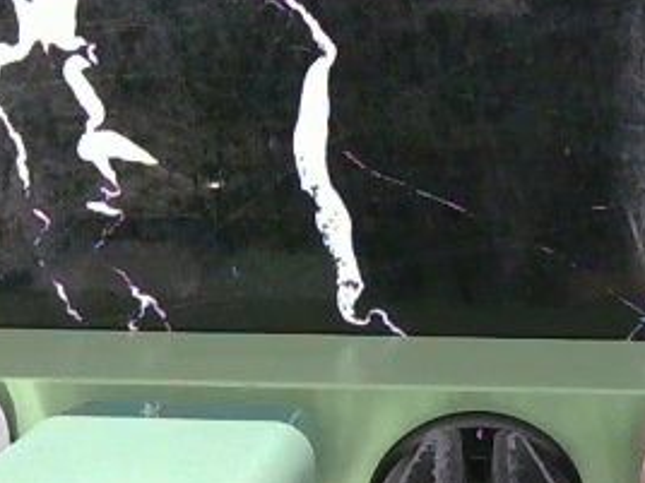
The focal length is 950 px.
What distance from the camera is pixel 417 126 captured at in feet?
0.560

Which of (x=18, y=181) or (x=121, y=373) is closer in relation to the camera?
(x=121, y=373)

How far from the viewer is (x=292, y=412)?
0.148 m

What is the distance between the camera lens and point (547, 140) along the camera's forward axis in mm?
168

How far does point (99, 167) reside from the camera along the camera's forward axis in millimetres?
180

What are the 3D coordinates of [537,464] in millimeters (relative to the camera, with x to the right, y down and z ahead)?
(29, 30, 123)

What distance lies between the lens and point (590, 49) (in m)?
0.164

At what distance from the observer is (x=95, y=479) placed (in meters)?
0.113

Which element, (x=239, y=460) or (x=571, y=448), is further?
(x=571, y=448)

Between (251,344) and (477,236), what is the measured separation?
0.045 metres

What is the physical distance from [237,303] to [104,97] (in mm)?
43

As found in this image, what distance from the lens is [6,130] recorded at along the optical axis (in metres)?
0.182

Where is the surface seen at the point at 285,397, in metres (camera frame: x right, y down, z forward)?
(-0.006, 0.025, 0.152)

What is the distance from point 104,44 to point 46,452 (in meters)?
0.082

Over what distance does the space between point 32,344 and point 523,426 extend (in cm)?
8.7

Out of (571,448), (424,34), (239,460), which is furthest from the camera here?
(424,34)

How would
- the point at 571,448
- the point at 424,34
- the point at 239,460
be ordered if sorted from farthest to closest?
the point at 424,34 → the point at 571,448 → the point at 239,460

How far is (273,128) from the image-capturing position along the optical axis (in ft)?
0.573

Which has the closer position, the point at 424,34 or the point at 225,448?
the point at 225,448

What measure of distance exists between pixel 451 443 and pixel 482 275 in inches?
1.79

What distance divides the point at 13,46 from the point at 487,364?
0.099 m

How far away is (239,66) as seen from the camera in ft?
0.569

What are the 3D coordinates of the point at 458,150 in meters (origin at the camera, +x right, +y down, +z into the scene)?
(0.025, -0.016, 0.171)
